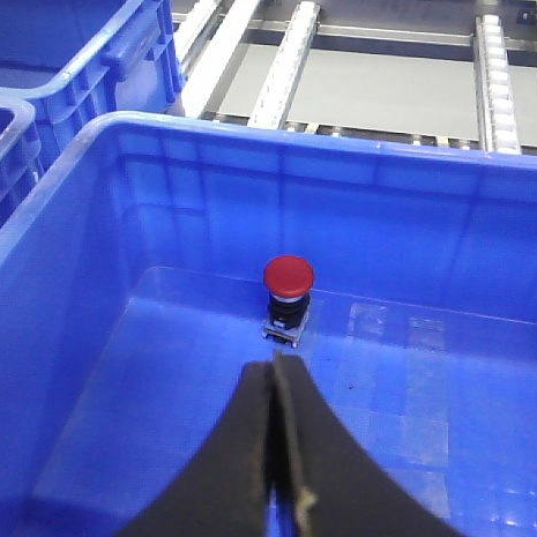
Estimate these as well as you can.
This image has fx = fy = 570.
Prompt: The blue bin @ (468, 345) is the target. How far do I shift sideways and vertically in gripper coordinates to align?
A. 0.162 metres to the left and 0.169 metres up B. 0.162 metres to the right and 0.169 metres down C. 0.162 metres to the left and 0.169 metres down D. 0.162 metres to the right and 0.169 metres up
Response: B. 0.162 metres to the right and 0.169 metres down

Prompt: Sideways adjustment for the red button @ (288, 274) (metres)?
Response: 0.013 metres to the right.

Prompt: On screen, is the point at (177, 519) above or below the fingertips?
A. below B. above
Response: A. below

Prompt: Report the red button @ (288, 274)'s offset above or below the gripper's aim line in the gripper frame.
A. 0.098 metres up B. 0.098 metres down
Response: B. 0.098 metres down

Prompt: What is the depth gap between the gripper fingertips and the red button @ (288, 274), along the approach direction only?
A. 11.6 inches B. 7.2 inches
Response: A. 11.6 inches

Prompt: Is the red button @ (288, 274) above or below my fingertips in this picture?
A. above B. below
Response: A. above

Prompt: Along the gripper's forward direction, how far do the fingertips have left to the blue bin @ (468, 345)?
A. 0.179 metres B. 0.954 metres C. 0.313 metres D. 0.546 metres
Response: C. 0.313 metres

